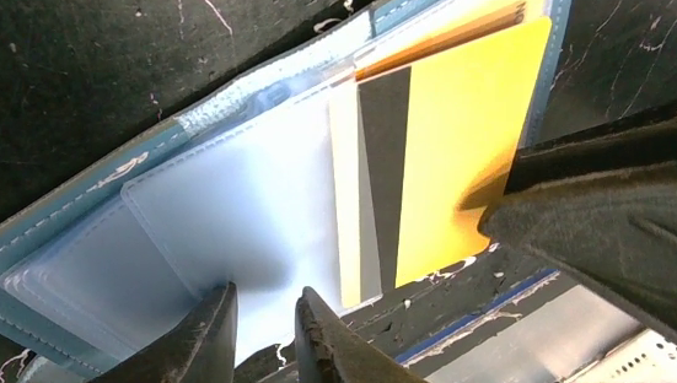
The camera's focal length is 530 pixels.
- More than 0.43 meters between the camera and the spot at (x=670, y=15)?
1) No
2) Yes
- 1)
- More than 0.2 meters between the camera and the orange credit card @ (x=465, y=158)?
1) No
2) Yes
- 1)
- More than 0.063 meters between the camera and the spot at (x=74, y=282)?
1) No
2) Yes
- 2)
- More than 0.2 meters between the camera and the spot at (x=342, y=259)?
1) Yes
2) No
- 2)
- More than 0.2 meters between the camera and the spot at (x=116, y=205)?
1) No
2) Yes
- 1)
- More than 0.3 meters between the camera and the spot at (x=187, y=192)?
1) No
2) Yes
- 1)
